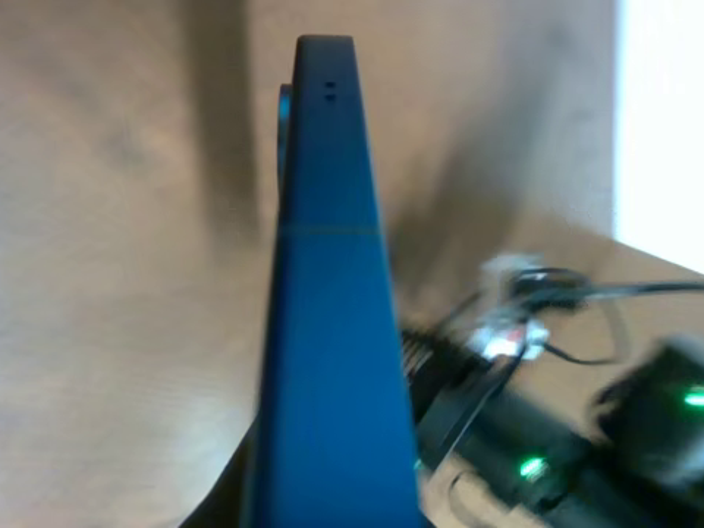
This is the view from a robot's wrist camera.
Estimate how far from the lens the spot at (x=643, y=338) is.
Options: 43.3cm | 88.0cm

88.0cm

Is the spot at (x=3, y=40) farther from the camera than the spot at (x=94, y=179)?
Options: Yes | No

No

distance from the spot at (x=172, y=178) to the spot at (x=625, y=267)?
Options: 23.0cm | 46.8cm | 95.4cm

95.4cm

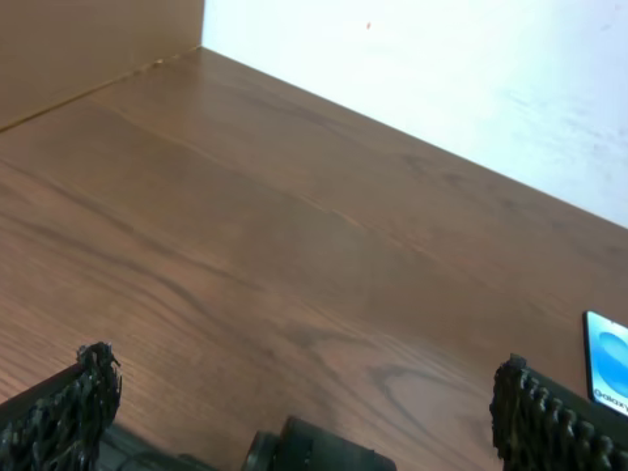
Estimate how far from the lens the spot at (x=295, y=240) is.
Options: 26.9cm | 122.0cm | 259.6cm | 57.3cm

57.3cm

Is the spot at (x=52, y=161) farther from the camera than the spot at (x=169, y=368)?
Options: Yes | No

Yes

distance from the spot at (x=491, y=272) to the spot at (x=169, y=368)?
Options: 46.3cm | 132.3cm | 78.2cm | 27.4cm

46.3cm

